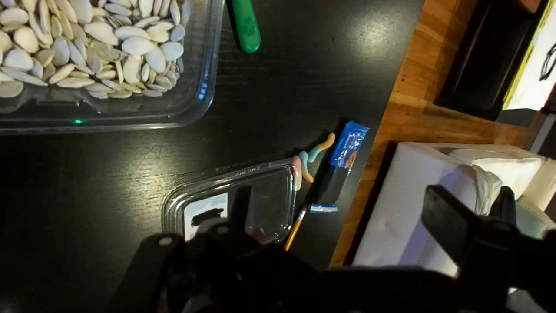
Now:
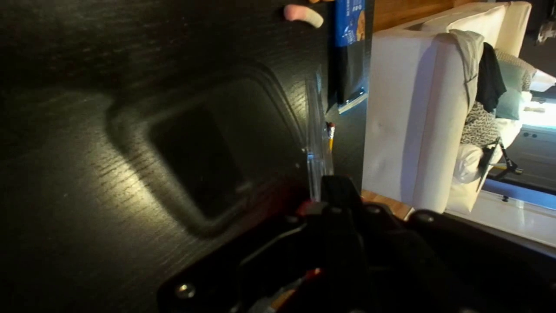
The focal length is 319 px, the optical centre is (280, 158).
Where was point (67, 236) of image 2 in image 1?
[112, 226]
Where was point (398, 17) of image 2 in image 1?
[436, 135]
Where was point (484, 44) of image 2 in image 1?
[504, 188]
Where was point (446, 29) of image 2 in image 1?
[471, 163]
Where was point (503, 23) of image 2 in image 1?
[536, 175]
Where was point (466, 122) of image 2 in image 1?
hidden
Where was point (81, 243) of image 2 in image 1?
[117, 232]
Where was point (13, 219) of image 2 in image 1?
[94, 207]
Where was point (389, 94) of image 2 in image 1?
[403, 199]
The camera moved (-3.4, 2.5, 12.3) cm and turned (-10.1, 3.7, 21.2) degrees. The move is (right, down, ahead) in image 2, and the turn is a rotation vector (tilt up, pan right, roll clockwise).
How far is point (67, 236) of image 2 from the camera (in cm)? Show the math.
Same point in image 1: (112, 226)
Lens distortion: small
Corrected for the turn = (112, 226) rotated by (10.1, -3.7, -21.2) degrees = (118, 230)
Disparity in x = 118 - 67 = 51 px
Pixels from centre = 118 - 280 = -162 px
Depth = (focal length * move right - pixels from centre * move ahead) / disparity = (319 * (-3.4) - (-162) * 12.3) / 51 = (-1084.6 - (-1992.6)) / 51 = 908 / 51 = 17.8 cm
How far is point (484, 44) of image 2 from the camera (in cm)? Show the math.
Same point in image 1: (504, 188)
Lens distortion: small
Corrected for the turn = (504, 188) rotated by (10.1, -3.7, -21.2) degrees = (465, 55)
Disparity in x = 465 - 484 = -19 px
Pixels from centre = 465 - 280 = 185 px
Depth = (focal length * move right - pixels from centre * move ahead) / disparity = (319 * (-3.4) - 185 * 12.3) / (-19) = (-1084.6 - 2275.5) / (-19) = -3360.1 / (-19) = 176.8 cm
